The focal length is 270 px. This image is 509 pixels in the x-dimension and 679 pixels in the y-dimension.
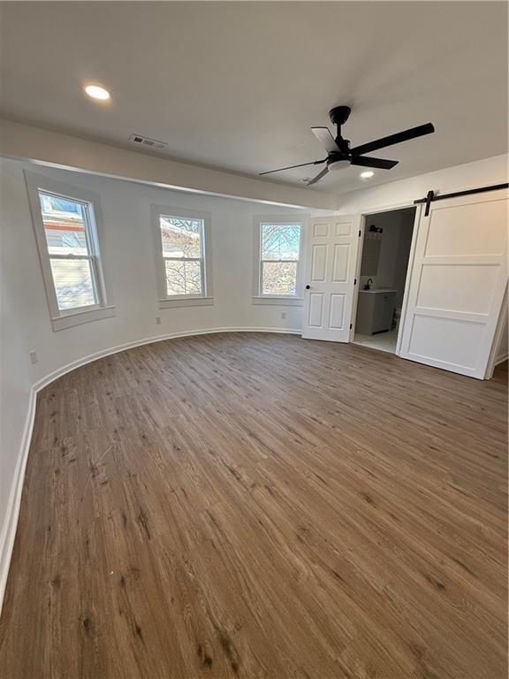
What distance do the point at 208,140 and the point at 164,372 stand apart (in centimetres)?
272

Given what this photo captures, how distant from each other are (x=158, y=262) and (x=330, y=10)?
390 cm

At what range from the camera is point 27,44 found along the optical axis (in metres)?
1.65

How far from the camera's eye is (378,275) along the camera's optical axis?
6.30m

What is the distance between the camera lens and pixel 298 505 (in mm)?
1613

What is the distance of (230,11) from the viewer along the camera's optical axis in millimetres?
1415

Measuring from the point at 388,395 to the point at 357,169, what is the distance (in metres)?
2.90

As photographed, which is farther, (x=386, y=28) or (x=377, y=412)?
(x=377, y=412)

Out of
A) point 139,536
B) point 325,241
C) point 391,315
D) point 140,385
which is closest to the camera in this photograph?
point 139,536

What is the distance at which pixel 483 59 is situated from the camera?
1733 millimetres

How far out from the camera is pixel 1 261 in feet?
7.64

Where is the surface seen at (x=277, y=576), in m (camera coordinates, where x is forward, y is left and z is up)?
(1.24, -0.11, -1.08)

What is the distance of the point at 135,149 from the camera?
3119 millimetres

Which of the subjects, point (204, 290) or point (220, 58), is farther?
point (204, 290)

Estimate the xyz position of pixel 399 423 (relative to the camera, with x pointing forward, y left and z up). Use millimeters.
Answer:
(2479, -1328, -771)

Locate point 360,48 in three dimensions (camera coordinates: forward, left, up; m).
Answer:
(1.64, -0.64, 1.76)

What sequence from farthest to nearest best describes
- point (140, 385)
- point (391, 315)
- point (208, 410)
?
point (391, 315), point (140, 385), point (208, 410)

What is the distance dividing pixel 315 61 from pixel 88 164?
2472mm

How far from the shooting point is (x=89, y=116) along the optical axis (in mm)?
2422

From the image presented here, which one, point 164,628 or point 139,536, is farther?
point 139,536

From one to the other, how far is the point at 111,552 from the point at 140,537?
13 centimetres

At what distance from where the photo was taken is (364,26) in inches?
58.7

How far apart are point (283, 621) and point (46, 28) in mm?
3200
